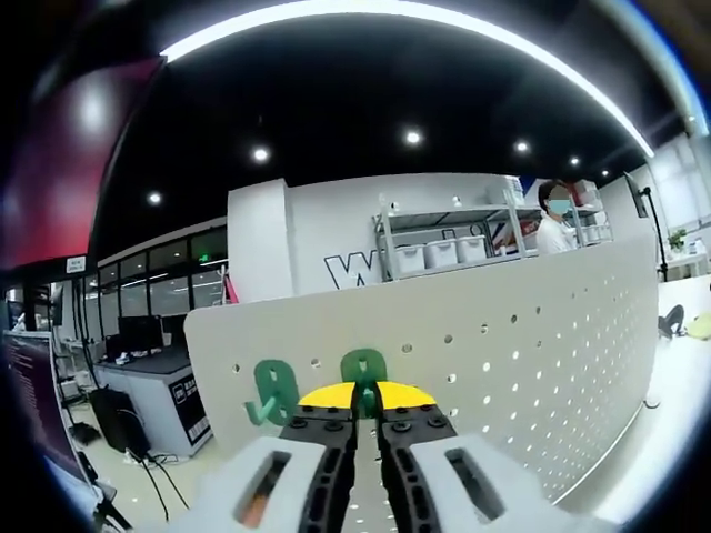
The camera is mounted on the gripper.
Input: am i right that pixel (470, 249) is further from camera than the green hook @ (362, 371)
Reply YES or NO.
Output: YES
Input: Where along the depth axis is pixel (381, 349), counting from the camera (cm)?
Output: 12.5 centimetres
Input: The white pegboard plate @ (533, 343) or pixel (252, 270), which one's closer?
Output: the white pegboard plate @ (533, 343)
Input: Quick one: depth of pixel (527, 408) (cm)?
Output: 12.4 centimetres
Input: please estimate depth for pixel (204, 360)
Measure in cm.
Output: 11.7 centimetres
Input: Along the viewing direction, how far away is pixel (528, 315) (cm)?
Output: 13.2 centimetres
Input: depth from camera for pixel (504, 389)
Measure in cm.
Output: 12.5 centimetres
